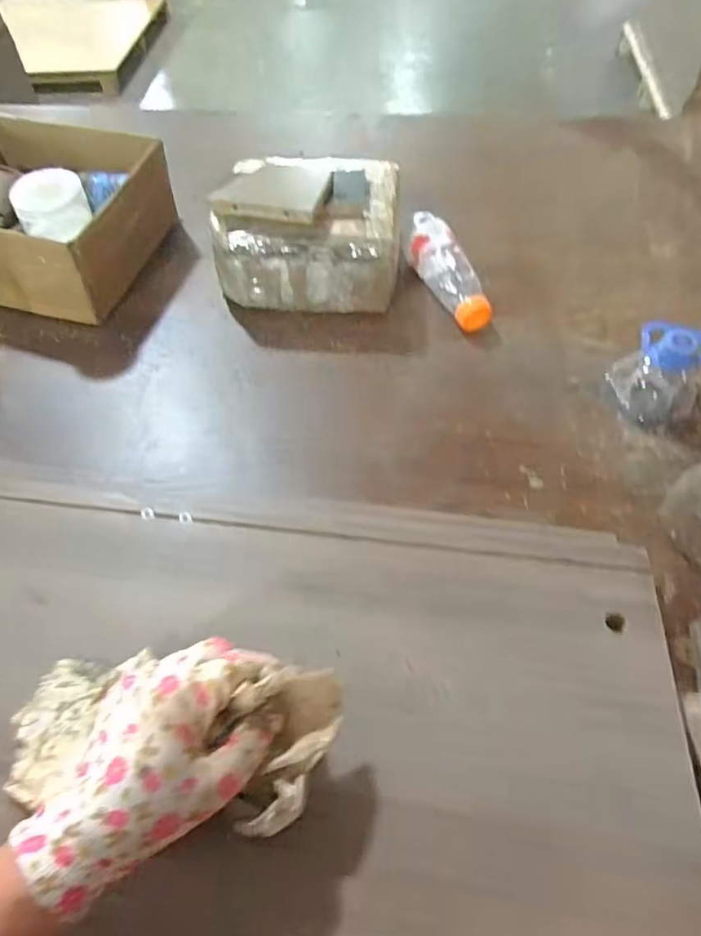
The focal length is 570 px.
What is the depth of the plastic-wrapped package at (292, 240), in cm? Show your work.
Edge pixels: (210, 235), (399, 235)
Real span ≈ 24.7 cm
Span in the image = 399 − 210 = 189 px
Depth = focal length × real span ÷ span in the image = 570 × 24.7 ÷ 189 = 74.5 cm
